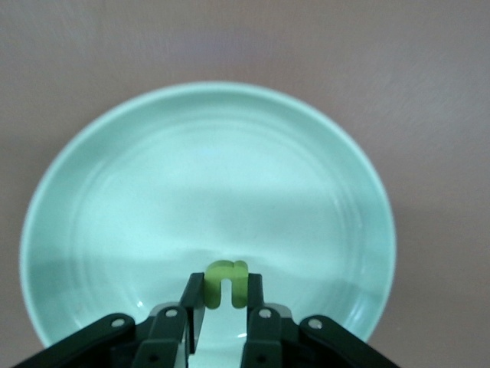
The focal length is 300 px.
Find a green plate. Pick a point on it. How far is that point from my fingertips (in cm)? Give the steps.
Where the fingertips would meet: at (227, 293), depth ≈ 16.4 cm
Green plate: at (206, 176), depth ≈ 16.8 cm
Ahead = object depth - fingertip depth = 16.8 - 16.4 = 0.4 cm
Right of the fingertips ≈ -1.2 cm
Down from the fingertips ≈ -6.5 cm
Straight-line distance = sqrt(ahead^2 + right^2 + down^2) = sqrt(0.4^2 + (-1.2)^2 + (-6.5)^2) = 6.6 cm
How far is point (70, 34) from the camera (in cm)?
15.0
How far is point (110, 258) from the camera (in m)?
0.17
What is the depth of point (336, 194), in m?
0.18
